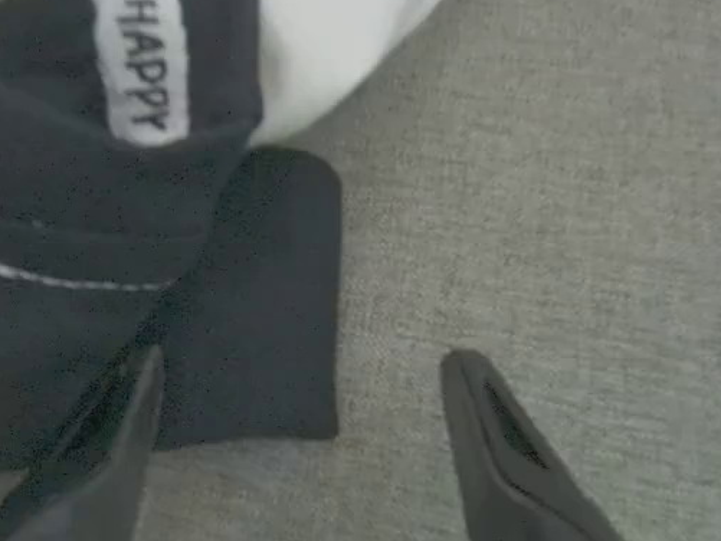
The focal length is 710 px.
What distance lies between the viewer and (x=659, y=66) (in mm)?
135

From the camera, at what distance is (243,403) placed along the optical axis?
109mm

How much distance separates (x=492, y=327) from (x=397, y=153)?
0.114 feet

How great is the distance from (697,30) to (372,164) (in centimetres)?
6.5

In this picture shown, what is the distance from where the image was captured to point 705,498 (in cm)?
10.7

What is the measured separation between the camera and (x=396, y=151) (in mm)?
127

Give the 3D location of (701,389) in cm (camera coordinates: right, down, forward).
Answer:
(5.1, 1.8, 11.3)

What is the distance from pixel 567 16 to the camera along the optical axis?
5.46 inches

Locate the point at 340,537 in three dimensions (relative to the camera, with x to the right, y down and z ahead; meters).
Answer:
(-0.003, 0.040, 0.104)

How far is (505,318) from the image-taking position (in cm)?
11.7

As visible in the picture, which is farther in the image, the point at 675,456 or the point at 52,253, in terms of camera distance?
the point at 675,456

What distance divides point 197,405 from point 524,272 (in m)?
0.057

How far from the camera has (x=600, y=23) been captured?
138mm

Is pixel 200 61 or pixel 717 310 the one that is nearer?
pixel 200 61

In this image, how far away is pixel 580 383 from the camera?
0.370ft

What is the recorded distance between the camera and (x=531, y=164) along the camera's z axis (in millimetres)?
127

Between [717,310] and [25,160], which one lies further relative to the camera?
[717,310]

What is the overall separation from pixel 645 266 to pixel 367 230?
4.5 cm

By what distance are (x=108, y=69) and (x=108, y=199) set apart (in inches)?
0.57

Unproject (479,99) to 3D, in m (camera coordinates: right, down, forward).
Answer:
(0.021, -0.030, 0.131)
